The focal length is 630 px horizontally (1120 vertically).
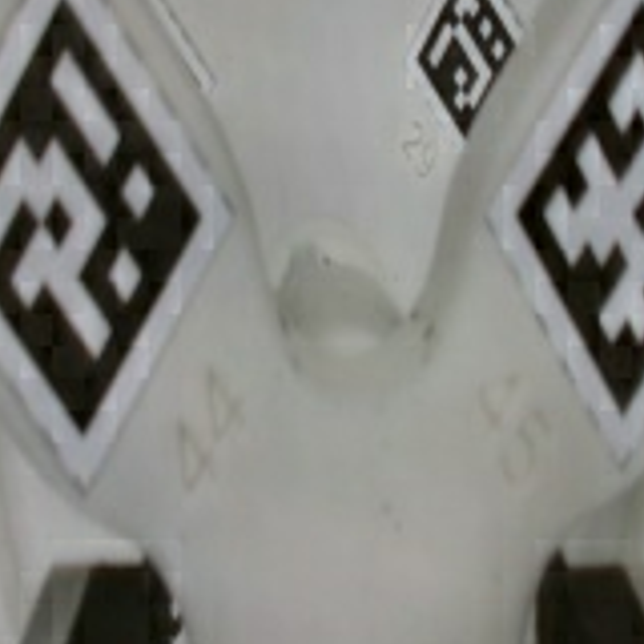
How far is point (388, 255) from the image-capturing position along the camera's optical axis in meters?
0.179

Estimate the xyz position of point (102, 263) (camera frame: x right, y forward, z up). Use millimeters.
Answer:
(-24, 71, 4)

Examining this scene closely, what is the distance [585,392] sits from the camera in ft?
0.244

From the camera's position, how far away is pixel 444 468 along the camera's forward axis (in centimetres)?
7.5

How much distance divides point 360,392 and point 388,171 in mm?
110

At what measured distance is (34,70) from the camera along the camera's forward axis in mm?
68

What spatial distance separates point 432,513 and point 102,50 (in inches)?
1.86

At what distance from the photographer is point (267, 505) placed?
0.231 feet

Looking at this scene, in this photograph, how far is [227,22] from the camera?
0.170 meters

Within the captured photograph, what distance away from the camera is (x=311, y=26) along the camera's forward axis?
0.562ft

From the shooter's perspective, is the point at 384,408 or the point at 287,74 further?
the point at 287,74

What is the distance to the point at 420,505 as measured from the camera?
0.075m

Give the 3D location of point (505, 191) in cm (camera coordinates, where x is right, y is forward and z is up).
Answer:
(1.9, 6.8, 0.8)

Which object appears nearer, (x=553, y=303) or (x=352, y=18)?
(x=553, y=303)

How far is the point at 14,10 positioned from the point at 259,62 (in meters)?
0.107

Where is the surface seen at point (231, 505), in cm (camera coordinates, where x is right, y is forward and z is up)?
(-1.0, 7.0, -1.1)

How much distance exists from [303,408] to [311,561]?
11mm

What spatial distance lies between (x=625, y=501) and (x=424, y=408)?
132mm

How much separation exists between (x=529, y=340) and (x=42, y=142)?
0.182ft

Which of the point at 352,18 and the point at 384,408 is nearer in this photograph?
the point at 384,408

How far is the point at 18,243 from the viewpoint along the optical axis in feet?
0.228
